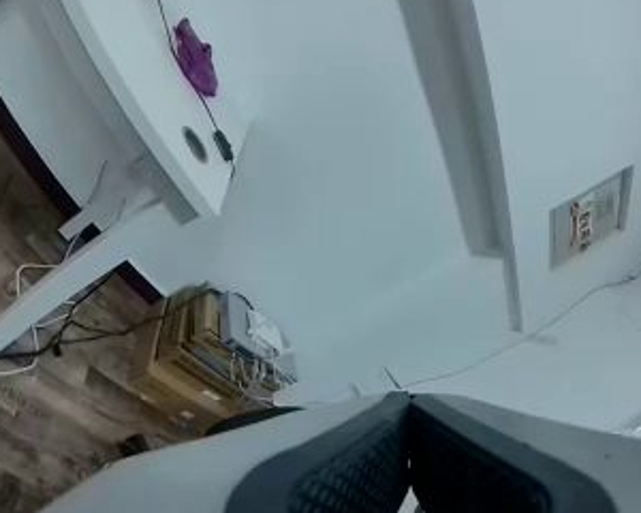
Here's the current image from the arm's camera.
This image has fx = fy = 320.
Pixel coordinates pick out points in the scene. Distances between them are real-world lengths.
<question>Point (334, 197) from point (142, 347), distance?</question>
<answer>0.84 m</answer>
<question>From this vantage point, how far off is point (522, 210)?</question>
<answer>1.08 m</answer>
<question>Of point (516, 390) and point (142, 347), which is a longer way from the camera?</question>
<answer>Point (516, 390)</answer>
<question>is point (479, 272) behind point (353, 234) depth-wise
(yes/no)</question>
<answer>Yes</answer>
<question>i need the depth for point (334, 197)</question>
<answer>1.12 m</answer>
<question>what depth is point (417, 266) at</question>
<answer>1.35 m</answer>
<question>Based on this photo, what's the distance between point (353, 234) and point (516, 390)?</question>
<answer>1.26 m</answer>
